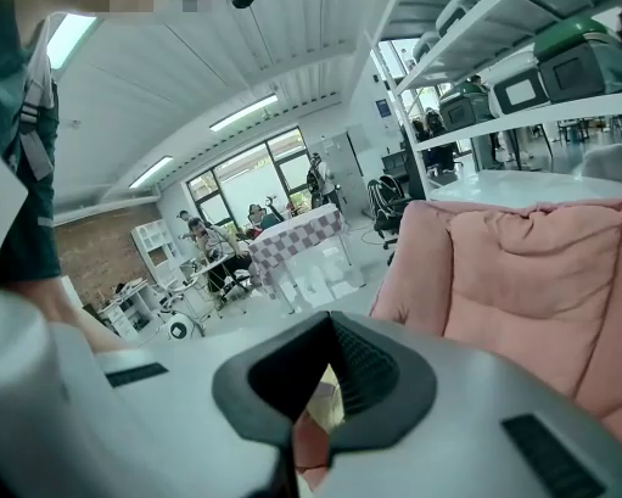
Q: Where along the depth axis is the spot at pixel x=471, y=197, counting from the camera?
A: about 0.76 m
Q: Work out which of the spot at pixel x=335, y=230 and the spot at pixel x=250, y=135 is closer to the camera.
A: the spot at pixel x=335, y=230
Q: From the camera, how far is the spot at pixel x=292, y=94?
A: about 2.82 m
